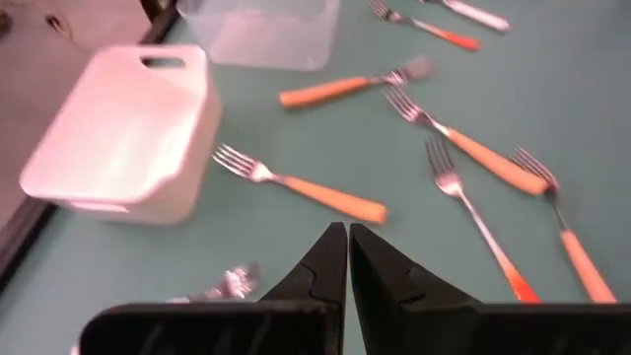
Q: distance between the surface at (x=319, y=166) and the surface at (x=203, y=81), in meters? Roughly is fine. 0.16 m
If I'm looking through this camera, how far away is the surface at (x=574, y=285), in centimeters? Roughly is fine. 27 cm
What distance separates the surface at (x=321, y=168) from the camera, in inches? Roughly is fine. 14 in
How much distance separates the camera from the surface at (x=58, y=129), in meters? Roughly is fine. 0.32 m
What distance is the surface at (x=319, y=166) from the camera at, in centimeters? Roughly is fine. 35 cm
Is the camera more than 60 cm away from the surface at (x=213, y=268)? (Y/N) N
